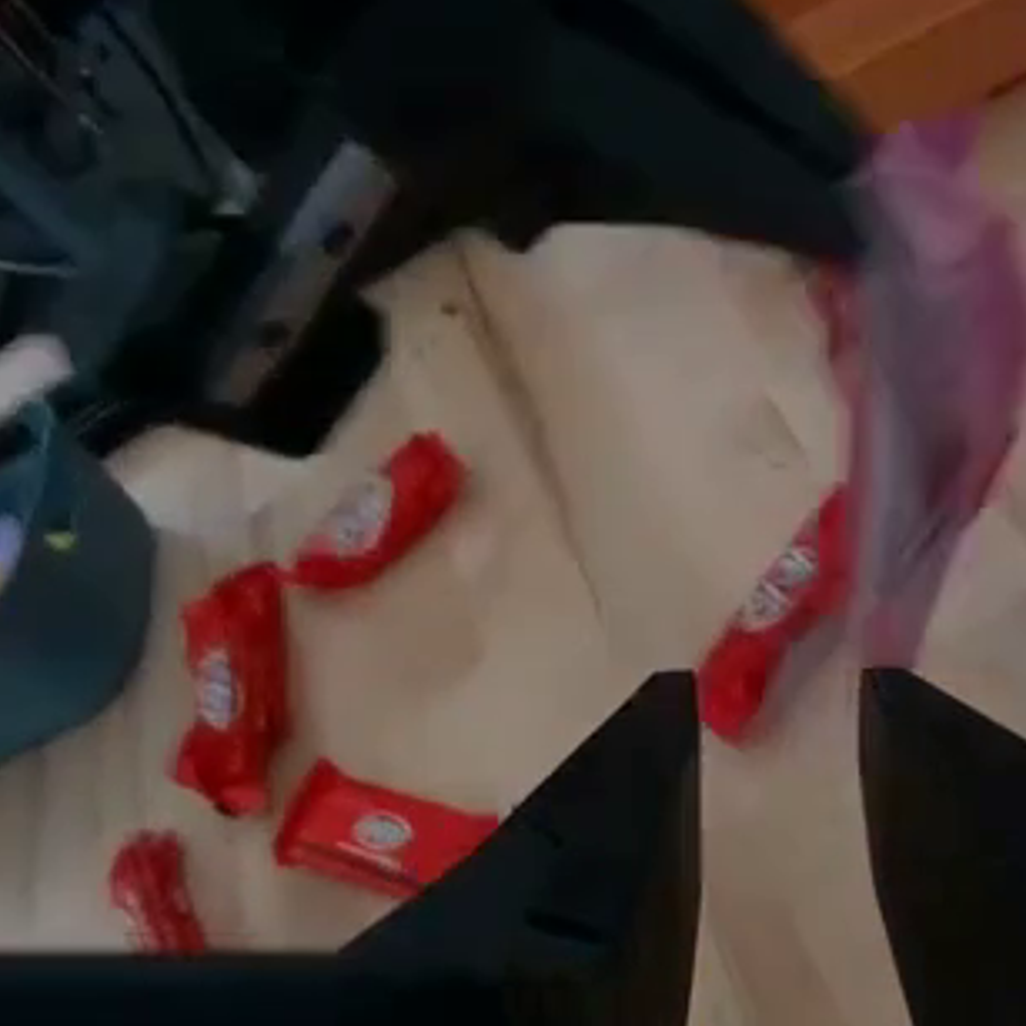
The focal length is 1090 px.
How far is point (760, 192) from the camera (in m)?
0.152
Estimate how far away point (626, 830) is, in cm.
7.1
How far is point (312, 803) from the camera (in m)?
0.372
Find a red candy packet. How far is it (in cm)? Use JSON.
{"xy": [372, 837], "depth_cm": 35.5}
